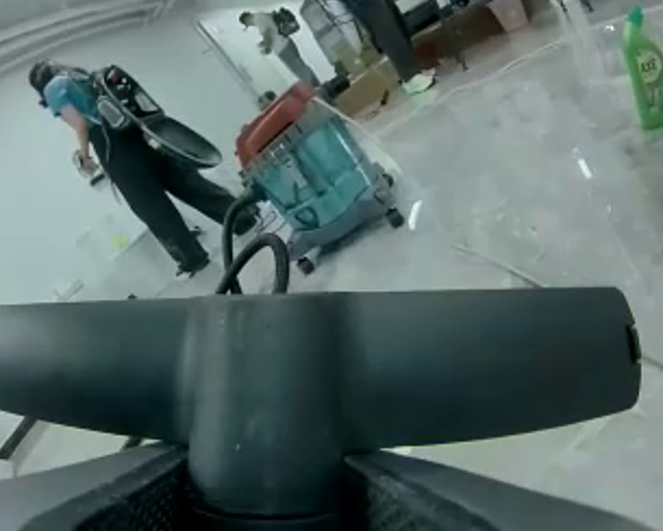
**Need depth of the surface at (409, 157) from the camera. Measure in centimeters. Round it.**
122 cm

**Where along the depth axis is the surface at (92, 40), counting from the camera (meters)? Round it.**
2.55 m

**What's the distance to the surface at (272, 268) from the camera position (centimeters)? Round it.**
113 cm

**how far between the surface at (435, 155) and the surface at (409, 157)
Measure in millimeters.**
152 mm

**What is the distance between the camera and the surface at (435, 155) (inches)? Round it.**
43 in

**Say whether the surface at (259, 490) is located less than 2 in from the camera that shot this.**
nope

